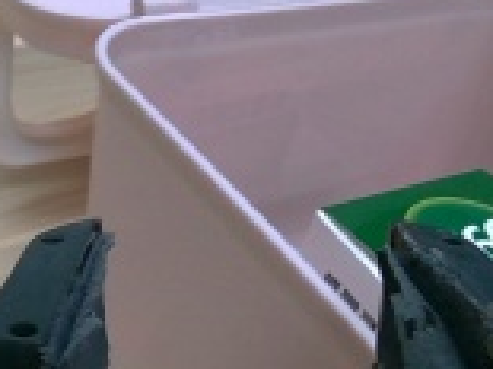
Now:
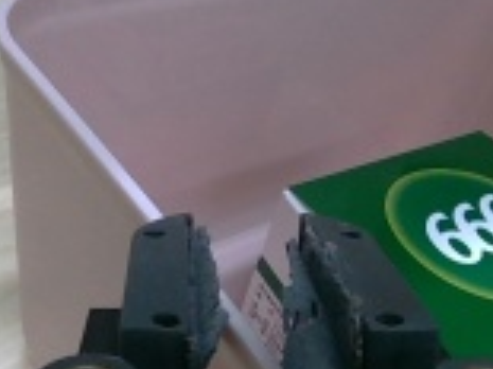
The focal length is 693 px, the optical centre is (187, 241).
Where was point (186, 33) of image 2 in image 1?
[234, 82]
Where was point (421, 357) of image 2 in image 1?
on the gripper
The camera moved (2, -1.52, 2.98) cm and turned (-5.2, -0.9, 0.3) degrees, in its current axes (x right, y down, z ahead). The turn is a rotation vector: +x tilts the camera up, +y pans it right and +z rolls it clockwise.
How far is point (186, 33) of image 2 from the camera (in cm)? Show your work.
Match in image 1: (234, 82)
Lens distortion: small
With the camera's turn undone = (234, 82) rotated by (5.2, 0.9, -0.3) degrees = (245, 14)
Shift in x = 245 − 186 = 59 px
Pixels from centre = 245 − 187 = 58 px
Depth = (focal length × move right − pixels from centre × move ahead) ÷ shift = (693 × 2 − 58 × 2.98) ÷ 59 = (1386 − 172.84) ÷ 59 = 1213.16 ÷ 59 = 20.6 cm
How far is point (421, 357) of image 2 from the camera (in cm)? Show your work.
Match in image 1: it moves with the camera, so can't triangulate
Depth by eye ≈ 7.5 cm
